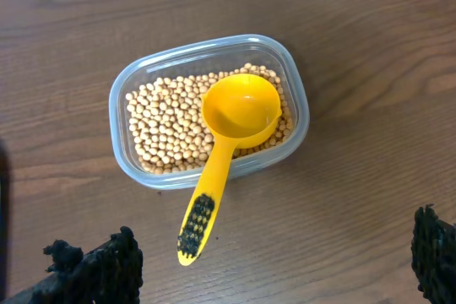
Q1. Shift needed to aim at the bowl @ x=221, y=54, excluding any forward motion?
(A) 0.042 metres right / 0.048 metres down
(B) 0.042 metres right / 0.048 metres up
(C) 0.042 metres left / 0.048 metres up
(D) 0.042 metres left / 0.048 metres down
A1. C

Q2. Are my finger tips less than 0.3 metres off from the yellow scoop?
(A) No
(B) Yes
A2. B

Q3. In the approach direction, what's the distance between the fingertips and the bowl?
(A) 0.188 metres
(B) 0.043 metres
(C) 0.090 metres
(D) 0.021 metres
A3. A

